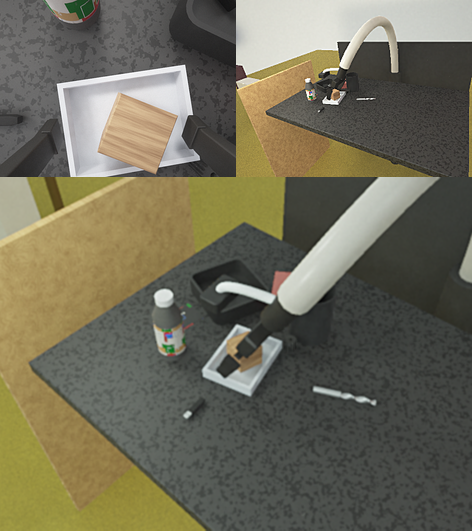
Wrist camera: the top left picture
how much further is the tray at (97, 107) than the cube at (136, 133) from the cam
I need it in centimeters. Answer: 4.6 cm
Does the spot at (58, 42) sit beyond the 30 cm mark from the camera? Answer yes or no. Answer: No
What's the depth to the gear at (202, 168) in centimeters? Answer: 12.9 cm
